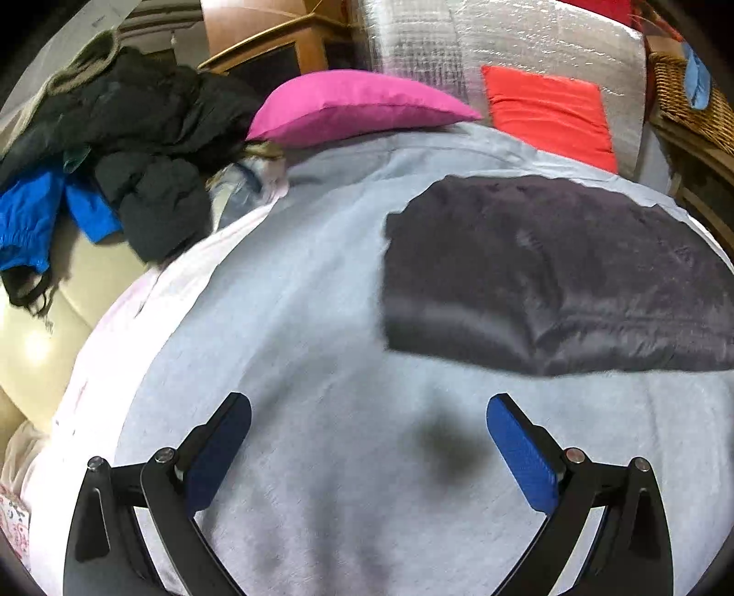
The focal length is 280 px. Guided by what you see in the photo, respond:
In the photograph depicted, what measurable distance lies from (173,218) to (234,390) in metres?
0.307

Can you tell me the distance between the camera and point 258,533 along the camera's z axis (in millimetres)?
125

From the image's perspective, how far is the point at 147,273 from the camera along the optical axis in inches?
14.50

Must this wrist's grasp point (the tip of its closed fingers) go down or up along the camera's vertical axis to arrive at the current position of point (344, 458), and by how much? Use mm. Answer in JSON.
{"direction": "down", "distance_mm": 54}

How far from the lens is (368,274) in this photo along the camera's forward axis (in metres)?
0.265

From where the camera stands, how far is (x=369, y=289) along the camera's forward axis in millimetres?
251

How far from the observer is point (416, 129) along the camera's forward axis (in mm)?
447

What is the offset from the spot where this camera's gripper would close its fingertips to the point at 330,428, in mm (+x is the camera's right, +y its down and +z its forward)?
(-23, 40, 38)

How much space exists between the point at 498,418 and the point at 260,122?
0.475m

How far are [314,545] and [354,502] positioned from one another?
3.8 centimetres

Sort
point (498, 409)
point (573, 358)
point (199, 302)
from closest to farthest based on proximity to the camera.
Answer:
point (498, 409)
point (573, 358)
point (199, 302)

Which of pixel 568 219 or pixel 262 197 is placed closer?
pixel 568 219

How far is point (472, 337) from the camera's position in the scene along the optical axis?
0.583 ft

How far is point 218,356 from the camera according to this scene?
22.7 cm

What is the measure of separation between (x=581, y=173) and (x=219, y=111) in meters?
0.737

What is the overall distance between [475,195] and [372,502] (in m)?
0.299

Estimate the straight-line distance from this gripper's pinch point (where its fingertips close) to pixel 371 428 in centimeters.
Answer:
5.2

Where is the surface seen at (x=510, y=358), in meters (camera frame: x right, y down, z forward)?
(0.094, 0.030, 0.165)

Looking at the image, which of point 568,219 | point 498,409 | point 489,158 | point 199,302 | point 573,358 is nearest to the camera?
point 498,409

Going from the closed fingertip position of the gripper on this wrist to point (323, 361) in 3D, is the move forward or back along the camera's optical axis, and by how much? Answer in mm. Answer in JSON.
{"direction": "forward", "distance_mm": 74}

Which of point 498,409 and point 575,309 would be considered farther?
point 575,309

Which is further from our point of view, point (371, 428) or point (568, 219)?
point (568, 219)

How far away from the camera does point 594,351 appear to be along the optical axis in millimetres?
151

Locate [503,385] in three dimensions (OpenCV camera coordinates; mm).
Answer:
(91, 48, 166)

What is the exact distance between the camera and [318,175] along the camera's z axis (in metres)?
0.477

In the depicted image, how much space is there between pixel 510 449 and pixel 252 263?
1.096ft

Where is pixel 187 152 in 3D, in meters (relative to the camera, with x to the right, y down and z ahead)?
(-0.312, -0.279, 0.354)
